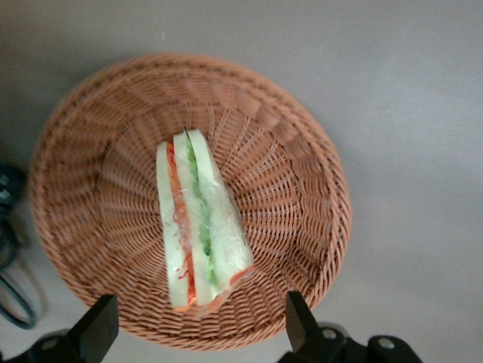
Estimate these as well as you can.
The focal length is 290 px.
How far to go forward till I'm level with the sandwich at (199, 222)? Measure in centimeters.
5.5 centimeters.
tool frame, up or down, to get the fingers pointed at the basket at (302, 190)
Up.
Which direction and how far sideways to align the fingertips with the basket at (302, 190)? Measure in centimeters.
Right by 7.0 centimeters.
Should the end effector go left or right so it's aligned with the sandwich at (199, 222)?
Left.
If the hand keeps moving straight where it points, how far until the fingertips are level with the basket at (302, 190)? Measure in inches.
5.1 inches.
